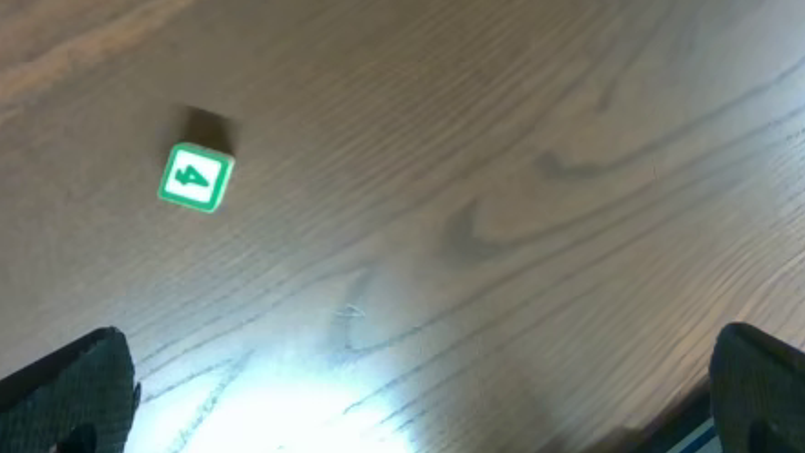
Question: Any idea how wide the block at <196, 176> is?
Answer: about 3.0 cm

